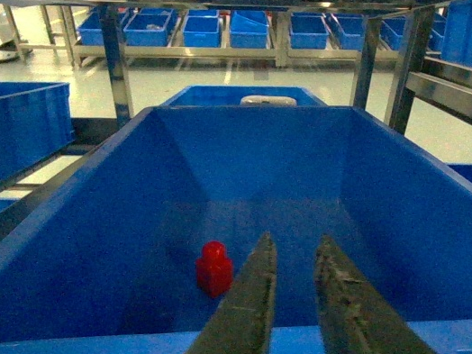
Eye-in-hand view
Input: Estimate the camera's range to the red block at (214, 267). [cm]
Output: 39.5 centimetres
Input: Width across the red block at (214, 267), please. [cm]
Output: 4.3 centimetres
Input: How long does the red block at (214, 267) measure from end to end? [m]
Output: 0.064 metres
